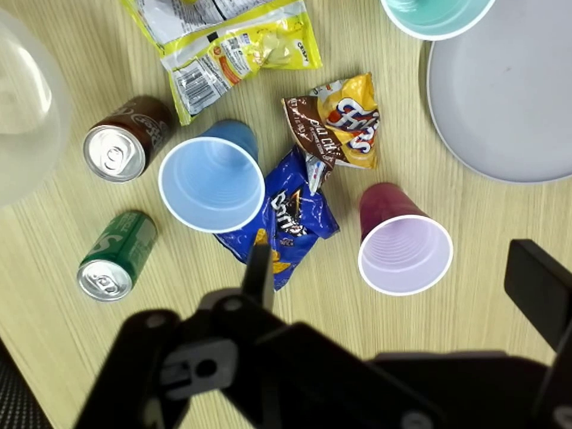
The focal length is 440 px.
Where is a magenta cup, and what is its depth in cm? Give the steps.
Pixel: (403, 244)
Opposite edges: (405, 295), (406, 195)
Apparent size = sqrt((406 - 405)^2 + (295 - 195)^2) = 100 px
True size ≈ 10.7 cm
Distance = focal length * true size / apparent size = 440 * 10.7 / 100 = 47.1 cm
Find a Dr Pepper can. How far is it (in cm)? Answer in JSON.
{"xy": [128, 140], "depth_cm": 37.9}
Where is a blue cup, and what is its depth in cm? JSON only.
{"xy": [211, 179], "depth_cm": 45.4}
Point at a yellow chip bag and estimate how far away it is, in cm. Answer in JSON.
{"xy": [239, 56], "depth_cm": 41.2}
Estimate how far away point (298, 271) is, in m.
0.571
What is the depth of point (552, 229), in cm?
55.1
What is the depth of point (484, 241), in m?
0.557
